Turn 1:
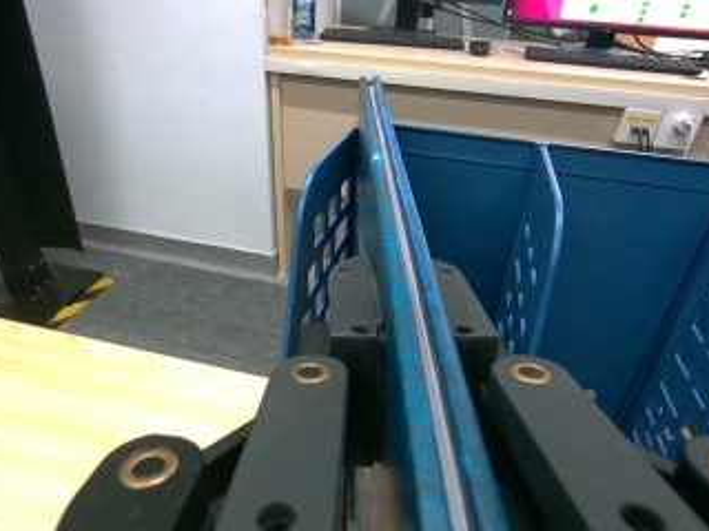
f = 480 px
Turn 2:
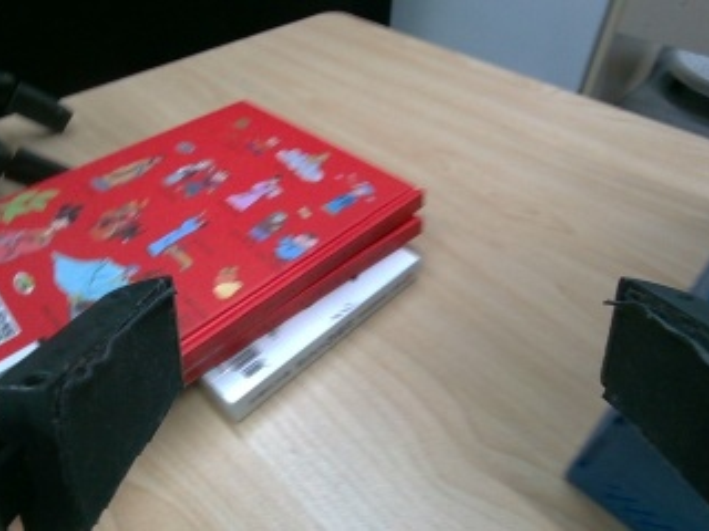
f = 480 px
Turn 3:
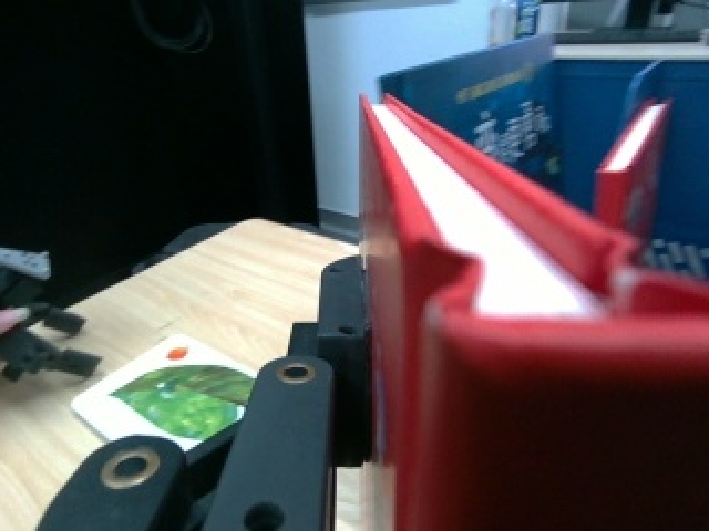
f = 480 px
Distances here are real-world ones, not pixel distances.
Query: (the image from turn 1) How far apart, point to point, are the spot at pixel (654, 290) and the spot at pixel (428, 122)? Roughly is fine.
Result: 1.1 meters
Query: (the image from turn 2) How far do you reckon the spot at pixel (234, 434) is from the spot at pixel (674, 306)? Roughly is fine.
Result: 0.2 meters
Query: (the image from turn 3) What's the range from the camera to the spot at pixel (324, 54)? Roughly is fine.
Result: 1.8 meters
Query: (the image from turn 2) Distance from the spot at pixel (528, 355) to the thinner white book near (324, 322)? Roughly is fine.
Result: 0.1 meters
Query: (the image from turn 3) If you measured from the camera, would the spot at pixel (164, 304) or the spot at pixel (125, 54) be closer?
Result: the spot at pixel (164, 304)
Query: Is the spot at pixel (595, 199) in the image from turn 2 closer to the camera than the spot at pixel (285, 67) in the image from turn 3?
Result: yes
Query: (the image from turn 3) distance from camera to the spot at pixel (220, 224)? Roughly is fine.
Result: 2.0 meters
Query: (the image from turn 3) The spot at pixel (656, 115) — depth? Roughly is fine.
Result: 0.3 meters
